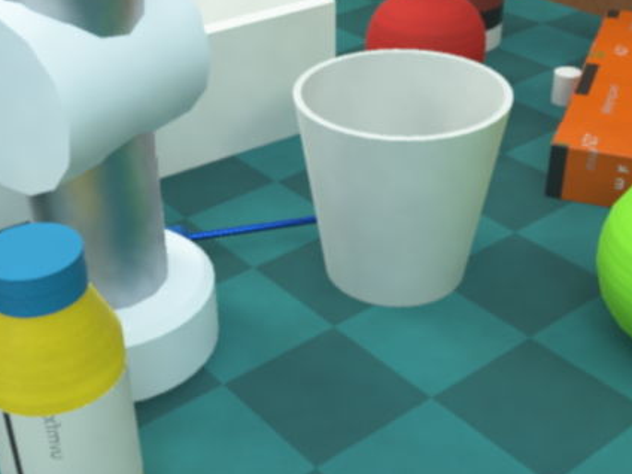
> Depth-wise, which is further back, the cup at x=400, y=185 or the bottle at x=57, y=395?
The cup
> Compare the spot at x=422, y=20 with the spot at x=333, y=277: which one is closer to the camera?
The spot at x=333, y=277
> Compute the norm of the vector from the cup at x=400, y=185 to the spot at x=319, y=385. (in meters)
0.085 metres
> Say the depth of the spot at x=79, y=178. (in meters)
0.338 metres
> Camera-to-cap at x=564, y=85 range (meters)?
0.592 metres
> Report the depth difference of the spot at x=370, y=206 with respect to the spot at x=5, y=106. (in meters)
0.080 metres
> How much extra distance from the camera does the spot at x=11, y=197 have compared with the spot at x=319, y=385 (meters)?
0.095 metres
